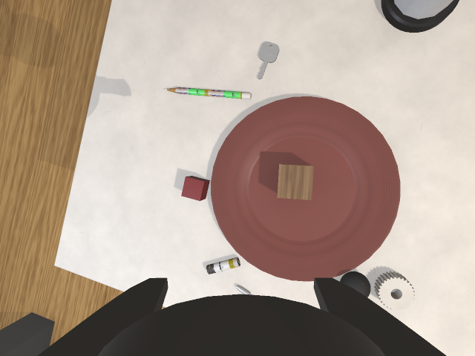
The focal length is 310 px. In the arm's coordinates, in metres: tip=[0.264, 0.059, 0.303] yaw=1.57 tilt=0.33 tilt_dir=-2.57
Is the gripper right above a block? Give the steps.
Block: pixel (295, 182)
Spot straight below the gripper: (280, 198)
Offset right in the image ≈ 0.022 m
Offset up in the image ≈ 0.028 m
Image right, in the arm's axes = (cos(yaw), sin(yaw)) = (cos(1.57), sin(1.57)) = (0.001, 1.000)
Image up, in the arm's axes = (-sin(yaw), cos(yaw)) = (-1.000, 0.001)
Move = offset right × image right + offset up × image up = 0.022 × (0.001, 1.000) + 0.028 × (-1.000, 0.001) = (-0.028, 0.022) m
Target = tip + move = (0.264, 0.059) + (-0.028, 0.022) = (0.236, 0.081) m
Distance to move = √((-0.028)² + 0.022²) = 0.036 m
Lined up (within 0.02 m)? 0.036 ≥ 0.02, so no
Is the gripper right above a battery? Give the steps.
Battery: pixel (223, 265)
Spot straight below the gripper: (280, 198)
Offset right in the image ≈ -0.083 m
Offset up in the image ≈ -0.100 m
Image right, in the arm's axes = (cos(yaw), sin(yaw)) = (cos(1.57), sin(1.57)) = (0.001, 1.000)
Image up, in the arm's axes = (-sin(yaw), cos(yaw)) = (-1.000, 0.001)
Move = offset right × image right + offset up × image up = -0.083 × (0.001, 1.000) + (-0.100) × (-1.000, 0.001) = (0.100, -0.083) m
Target = tip + move = (0.264, 0.059) + (0.100, -0.083) = (0.364, -0.024) m
Distance to move = √(0.100² + (-0.083)²) = 0.130 m
Lined up (within 0.02 m)? 0.130 ≥ 0.02, so no
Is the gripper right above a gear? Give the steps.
Gear: pixel (397, 296)
Spot straight below the gripper: (280, 198)
Offset right in the image ≈ 0.156 m
Offset up in the image ≈ -0.127 m
Image right, in the arm's axes = (cos(yaw), sin(yaw)) = (cos(1.57), sin(1.57)) = (0.001, 1.000)
Image up, in the arm's axes = (-sin(yaw), cos(yaw)) = (-1.000, 0.001)
Move = offset right × image right + offset up × image up = 0.156 × (0.001, 1.000) + (-0.127) × (-1.000, 0.001) = (0.127, 0.156) m
Target = tip + move = (0.264, 0.059) + (0.127, 0.156) = (0.391, 0.215) m
Distance to move = √(0.127² + 0.156²) = 0.201 m
Lined up (within 0.02 m)? 0.201 ≥ 0.02, so no
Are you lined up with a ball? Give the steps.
Ball: pixel (357, 282)
Spot straight below the gripper: (280, 198)
Offset right in the image ≈ 0.101 m
Offset up in the image ≈ -0.104 m
Image right, in the arm's axes = (cos(yaw), sin(yaw)) = (cos(1.57), sin(1.57)) = (0.001, 1.000)
Image up, in the arm's axes = (-sin(yaw), cos(yaw)) = (-1.000, 0.001)
Move = offset right × image right + offset up × image up = 0.101 × (0.001, 1.000) + (-0.104) × (-1.000, 0.001) = (0.104, 0.101) m
Target = tip + move = (0.264, 0.059) + (0.104, 0.101) = (0.368, 0.160) m
Distance to move = √(0.104² + 0.101²) = 0.145 m
Lined up (within 0.02 m)? 0.145 ≥ 0.02, so no
